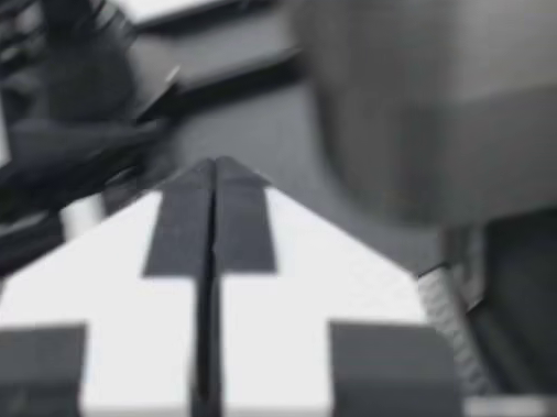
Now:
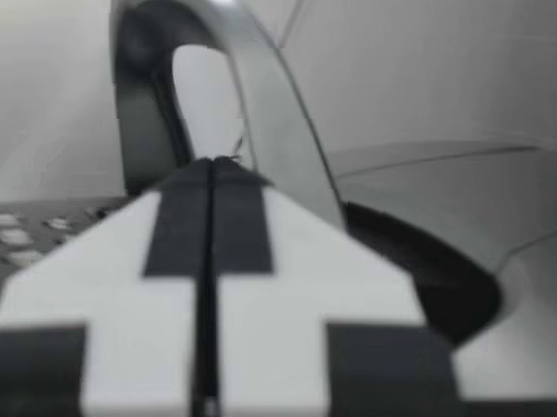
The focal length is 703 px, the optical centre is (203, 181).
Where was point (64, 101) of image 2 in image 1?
out of view
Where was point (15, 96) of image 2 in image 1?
out of view
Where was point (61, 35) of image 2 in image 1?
out of view
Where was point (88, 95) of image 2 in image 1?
out of view
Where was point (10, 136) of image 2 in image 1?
out of view
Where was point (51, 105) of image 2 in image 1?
out of view
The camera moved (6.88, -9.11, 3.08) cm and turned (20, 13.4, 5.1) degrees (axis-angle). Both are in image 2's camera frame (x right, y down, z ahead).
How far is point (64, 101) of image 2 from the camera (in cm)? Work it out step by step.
Same point in image 1: out of view, so can't triangulate
Estimated depth ≈ 83.8 cm
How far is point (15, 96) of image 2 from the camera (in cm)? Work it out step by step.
Same point in image 1: out of view, so can't triangulate
Estimated depth ≈ 83.6 cm
